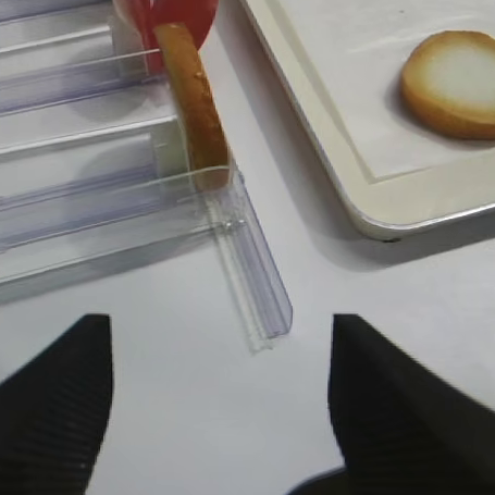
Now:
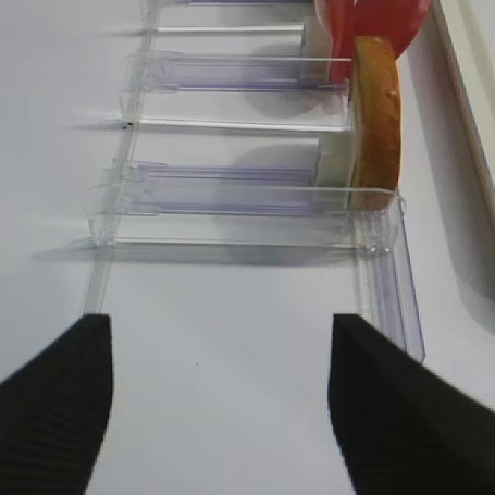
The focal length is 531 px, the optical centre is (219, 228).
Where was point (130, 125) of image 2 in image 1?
out of view
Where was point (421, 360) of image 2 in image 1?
[291, 316]
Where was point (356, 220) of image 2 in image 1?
[207, 200]
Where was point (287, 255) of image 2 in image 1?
[150, 252]
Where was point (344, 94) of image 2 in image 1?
[167, 83]
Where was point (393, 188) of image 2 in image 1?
[226, 163]
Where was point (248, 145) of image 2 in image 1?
[85, 155]
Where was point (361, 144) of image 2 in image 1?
[185, 128]
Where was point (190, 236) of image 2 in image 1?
[48, 262]
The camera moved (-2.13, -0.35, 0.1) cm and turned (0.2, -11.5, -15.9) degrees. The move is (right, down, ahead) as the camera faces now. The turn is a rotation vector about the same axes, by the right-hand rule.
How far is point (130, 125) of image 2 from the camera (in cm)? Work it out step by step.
In image 1: out of view, so can't triangulate
Estimated depth ≈ 39.2 cm
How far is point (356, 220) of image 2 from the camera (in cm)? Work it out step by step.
In image 1: (207, 200)
Lens distortion: small
With the camera's turn undone = (207, 200) rotated by (-0.2, 11.5, 15.9) degrees = (321, 214)
Shift in x = 321 - 356 = -35 px
Pixels from centre = 321 - 219 = 102 px
Depth = (focal length * move right - pixels from centre * move ahead) / shift = (531 * (-2.13) - 102 * 0.1) / (-35) = (-1131.03 - 10.2) / (-35) = -1141.23 / (-35) = 32.6 cm
